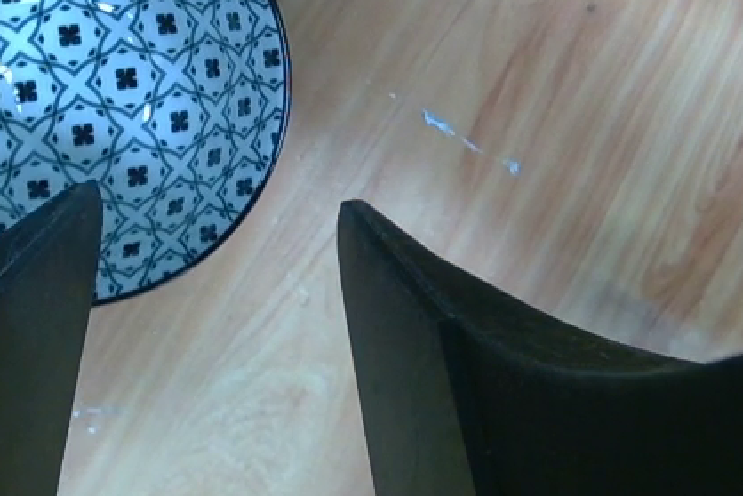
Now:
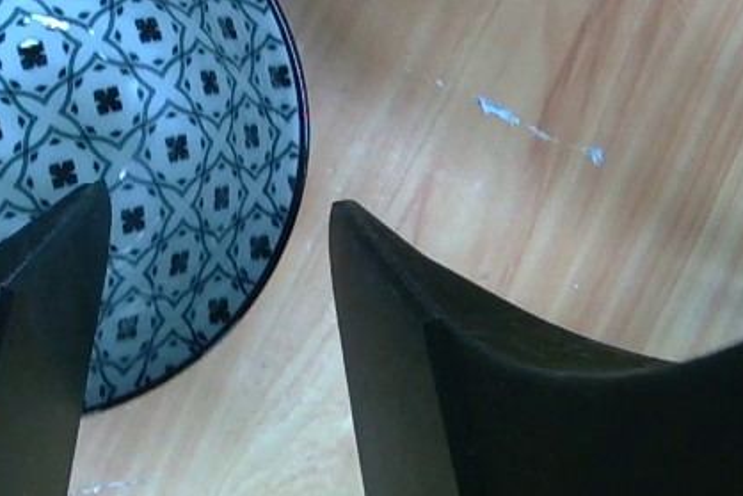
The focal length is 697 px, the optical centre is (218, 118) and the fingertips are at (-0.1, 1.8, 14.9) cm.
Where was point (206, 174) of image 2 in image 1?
[202, 141]
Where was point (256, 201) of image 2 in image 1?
[244, 154]
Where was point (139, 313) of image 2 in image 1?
[141, 240]
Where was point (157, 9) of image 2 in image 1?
[176, 7]
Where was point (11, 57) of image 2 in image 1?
[52, 35]
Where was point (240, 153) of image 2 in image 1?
[233, 121]
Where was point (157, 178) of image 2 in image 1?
[160, 144]
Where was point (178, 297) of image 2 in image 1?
[174, 228]
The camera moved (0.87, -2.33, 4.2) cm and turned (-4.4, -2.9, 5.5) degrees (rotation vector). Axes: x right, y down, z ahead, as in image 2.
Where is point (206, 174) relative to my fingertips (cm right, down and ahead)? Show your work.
Same point in image 1: (202, 141)
Lens distortion: small
Corrected for the turn = (202, 141) rotated by (4.4, 2.9, -5.5) degrees = (237, 87)
Parallax in y = 87 - 174 = -87 px
Pixels from centre = 87 - 118 = -31 px
Depth = (focal length * move down - pixels from centre * move ahead) / parallax = (697 * (-2.33) - (-31) * 4.2) / (-87) = (-1624.01 - (-130.2)) / (-87) = -1493.81 / (-87) = 17.2 cm
Right of the camera = (x - centre x) * depth / focal length = (206 - 218) * 17.2 / 697 = -0.3 cm
Down from the camera = (y - centre y) * depth / focal length = (174 - 118) * 17.2 / 697 = 1.4 cm
Offset = (right, down, depth) - fingertips = (-0.3, 1.4, 17.2) - (-0.1, 1.8, 14.9) = (-0.2, -0.4, 2.3) cm
Between the fingers? no
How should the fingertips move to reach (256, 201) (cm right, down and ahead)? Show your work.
Same point in image 1: (244, 154)
Lens distortion: small
Corrected for the turn = (244, 154) rotated by (4.4, 2.9, -5.5) degrees = (280, 96)
Parallax in y = 96 - 201 = -105 px
Pixels from centre = 96 - 118 = -22 px
Depth = (focal length * move down - pixels from centre * move ahead) / parallax = (697 * (-2.33) - (-22) * 4.2) / (-105) = (-1624.01 - (-92.4)) / (-105) = -1531.61 / (-105) = 14.6 cm
Right of the camera = (x - centre x) * depth / focal length = (256 - 218) * 14.6 / 697 = 0.8 cm
Down from the camera = (y - centre y) * depth / focal length = (201 - 118) * 14.6 / 697 = 1.7 cm
Offset = (right, down, depth) - fingertips = (0.8, 1.7, 14.6) - (-0.1, 1.8, 14.9) = (0.9, -0.1, -0.3) cm
Between the fingers? yes
